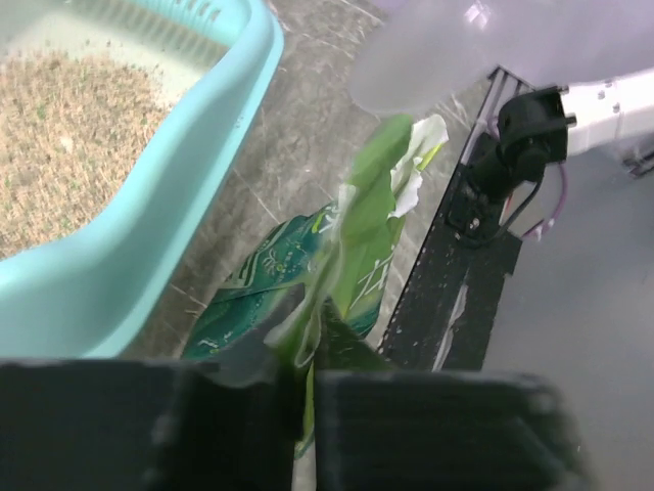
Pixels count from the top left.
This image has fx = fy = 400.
**Depth of the spot at pixel (78, 453) from the viewer? In centimetres, please. Tell me briefly.**
About 4.0 centimeters from the camera.

**Work out how far the spot at pixel (496, 188) is from the camera's viewpoint. In centimetres, please. Answer in a sentence.**
It's about 53.3 centimeters away.

**How far is it from the spot at pixel (530, 390) over to the spot at pixel (489, 130)? In centimetres, please. Tell me briefly.**
Around 68.2 centimeters.

**Which object has the greater depth, the spot at pixel (489, 130) or the spot at pixel (46, 293)? Tell me briefly.**
the spot at pixel (489, 130)

